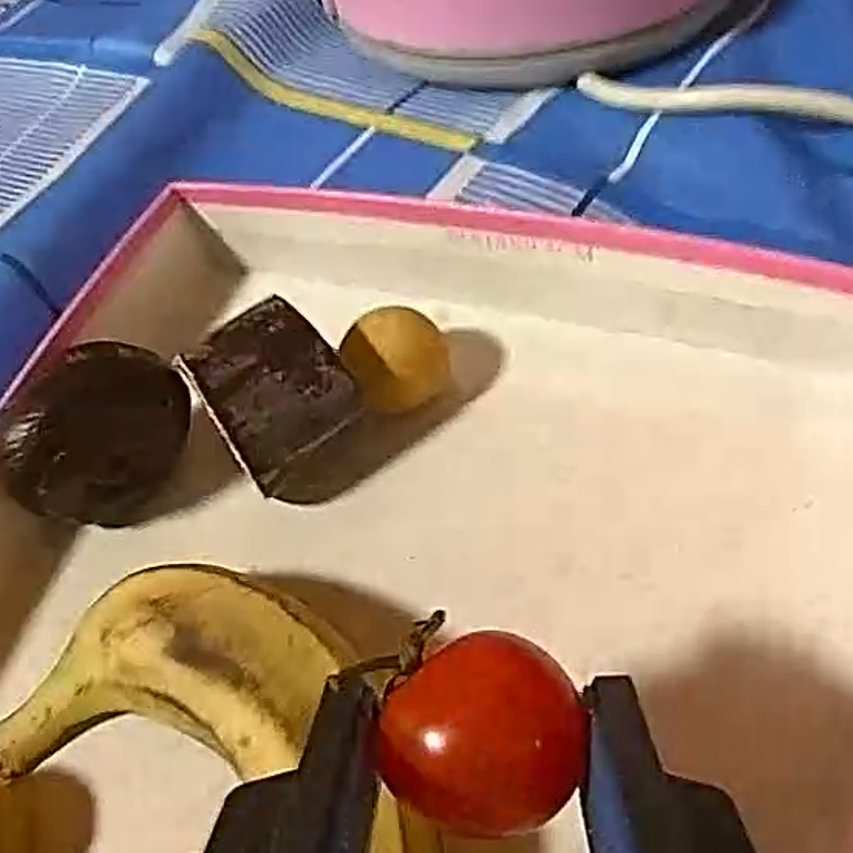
Q1. Please tell me whether the banana @ (220, 655) or the red tomato @ (482, 751) is farther from the camera.
A1. banana

Q2. Tell me how wide the red tomato @ (482, 751) is. (Unit: mm) Number only.
A2. 25

